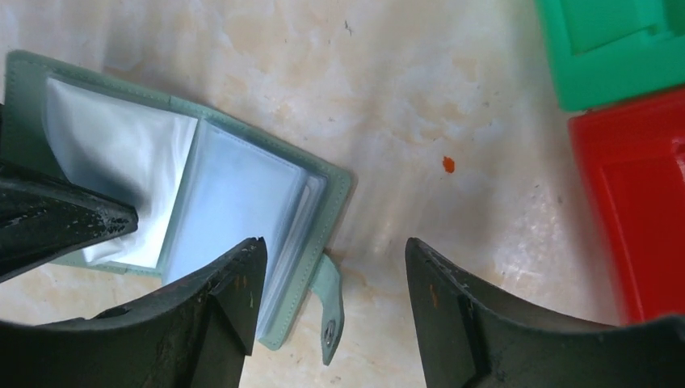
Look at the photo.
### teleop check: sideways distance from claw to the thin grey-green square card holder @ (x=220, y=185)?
Left by 5.8cm.

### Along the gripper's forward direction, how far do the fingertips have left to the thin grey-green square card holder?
3.8cm.

